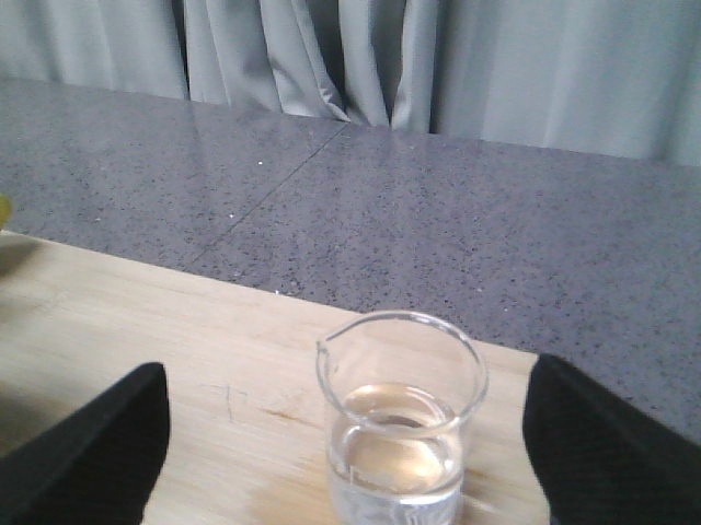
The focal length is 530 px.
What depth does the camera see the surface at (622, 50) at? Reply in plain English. Maybe 0.465 m.
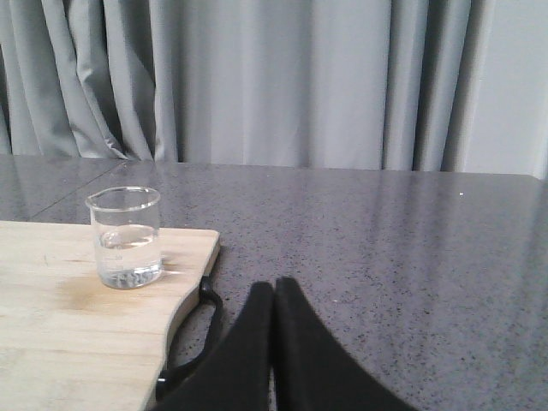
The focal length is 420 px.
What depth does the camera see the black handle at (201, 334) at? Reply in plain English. Maybe 0.277 m.
